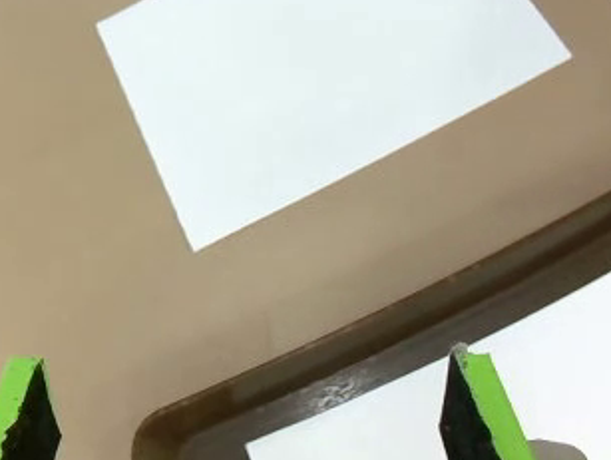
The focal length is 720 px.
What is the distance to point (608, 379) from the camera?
0.409 metres

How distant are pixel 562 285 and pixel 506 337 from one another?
0.048 meters

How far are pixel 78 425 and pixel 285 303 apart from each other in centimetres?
15.9

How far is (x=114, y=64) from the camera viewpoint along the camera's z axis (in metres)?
0.519

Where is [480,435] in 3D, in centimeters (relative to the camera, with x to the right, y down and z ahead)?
(2.9, 3.4, 11.4)

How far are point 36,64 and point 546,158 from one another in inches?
15.30

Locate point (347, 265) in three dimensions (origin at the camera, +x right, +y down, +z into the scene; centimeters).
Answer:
(2.7, 2.3, 45.5)

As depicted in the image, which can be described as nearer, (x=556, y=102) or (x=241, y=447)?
(x=241, y=447)

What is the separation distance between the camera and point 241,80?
1.642 ft

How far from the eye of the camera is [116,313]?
1.525ft

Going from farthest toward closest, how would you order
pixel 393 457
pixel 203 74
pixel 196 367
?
1. pixel 203 74
2. pixel 196 367
3. pixel 393 457

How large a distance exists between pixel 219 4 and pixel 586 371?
36.6 cm

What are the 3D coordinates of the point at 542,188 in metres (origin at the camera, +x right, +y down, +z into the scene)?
(0.156, -0.025, 0.453)

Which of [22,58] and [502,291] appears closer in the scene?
[502,291]

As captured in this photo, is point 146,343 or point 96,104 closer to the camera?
point 146,343

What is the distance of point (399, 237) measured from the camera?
1.496ft

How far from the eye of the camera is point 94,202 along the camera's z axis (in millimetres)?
489

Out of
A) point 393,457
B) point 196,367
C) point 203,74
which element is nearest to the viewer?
point 393,457

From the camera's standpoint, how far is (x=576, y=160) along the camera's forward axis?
45.5 centimetres

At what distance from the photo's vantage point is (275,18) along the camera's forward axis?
512mm

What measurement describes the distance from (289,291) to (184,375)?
8.6cm

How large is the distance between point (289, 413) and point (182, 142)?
20.0 cm

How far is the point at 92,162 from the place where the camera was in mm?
497
